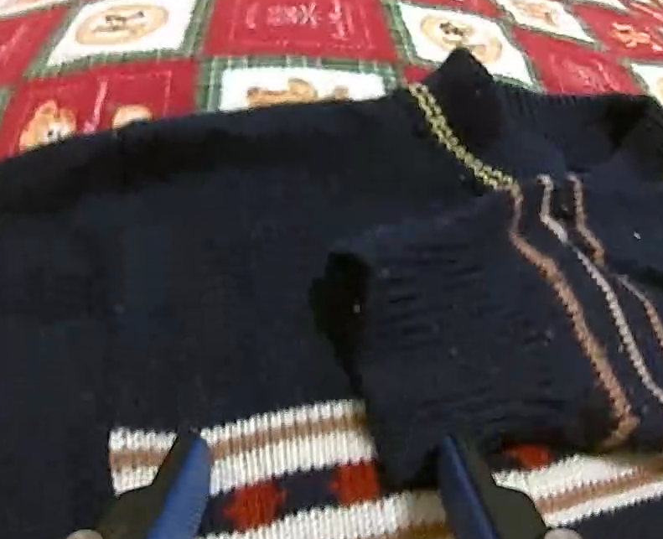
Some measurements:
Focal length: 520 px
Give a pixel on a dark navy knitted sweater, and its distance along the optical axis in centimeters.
column 132, row 280, 14.5 cm
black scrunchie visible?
no
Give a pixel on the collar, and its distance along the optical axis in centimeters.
column 555, row 137, 22.1 cm
